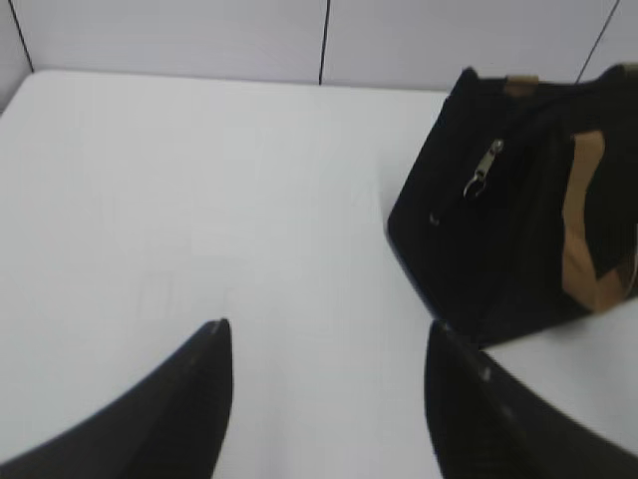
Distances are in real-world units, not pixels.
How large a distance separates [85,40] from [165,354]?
0.487 metres

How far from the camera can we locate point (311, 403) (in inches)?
15.51

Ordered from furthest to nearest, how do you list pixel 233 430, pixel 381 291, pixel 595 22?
pixel 595 22 > pixel 381 291 > pixel 233 430

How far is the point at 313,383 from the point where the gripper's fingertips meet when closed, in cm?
30.2

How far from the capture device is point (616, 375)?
16.91 inches

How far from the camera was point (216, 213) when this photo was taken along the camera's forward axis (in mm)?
545

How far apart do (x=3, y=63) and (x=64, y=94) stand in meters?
0.079

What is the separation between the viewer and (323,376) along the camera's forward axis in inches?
16.18

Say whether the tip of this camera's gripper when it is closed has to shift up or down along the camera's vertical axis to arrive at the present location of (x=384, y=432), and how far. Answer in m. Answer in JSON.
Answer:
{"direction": "down", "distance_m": 0.127}

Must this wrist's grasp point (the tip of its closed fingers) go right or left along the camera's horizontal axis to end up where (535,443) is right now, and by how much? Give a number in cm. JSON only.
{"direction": "right", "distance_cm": 2.8}

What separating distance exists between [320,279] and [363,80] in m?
0.369

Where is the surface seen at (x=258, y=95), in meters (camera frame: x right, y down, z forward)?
(-0.094, -0.195, 0.734)

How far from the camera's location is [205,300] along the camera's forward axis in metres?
0.459

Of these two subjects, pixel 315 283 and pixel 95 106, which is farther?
pixel 95 106

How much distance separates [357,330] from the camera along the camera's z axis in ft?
1.461

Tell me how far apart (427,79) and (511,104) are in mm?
410

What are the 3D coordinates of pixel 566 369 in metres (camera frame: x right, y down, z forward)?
(0.214, 0.125, 0.430)

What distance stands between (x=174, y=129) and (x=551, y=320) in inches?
19.82

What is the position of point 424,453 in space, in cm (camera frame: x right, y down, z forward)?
(7.7, 17.1, 37.1)

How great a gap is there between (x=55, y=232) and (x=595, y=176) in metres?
0.494

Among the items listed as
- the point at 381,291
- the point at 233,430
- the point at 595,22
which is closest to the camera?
the point at 233,430

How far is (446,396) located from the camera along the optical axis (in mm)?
102

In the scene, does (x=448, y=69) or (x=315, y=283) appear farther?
(x=448, y=69)

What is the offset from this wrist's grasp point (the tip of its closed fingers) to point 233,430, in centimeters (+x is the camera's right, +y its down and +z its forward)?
(-6.9, 12.3, 25.5)

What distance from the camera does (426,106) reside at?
0.740 m

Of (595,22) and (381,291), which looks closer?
(381,291)

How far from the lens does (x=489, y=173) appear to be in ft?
1.191
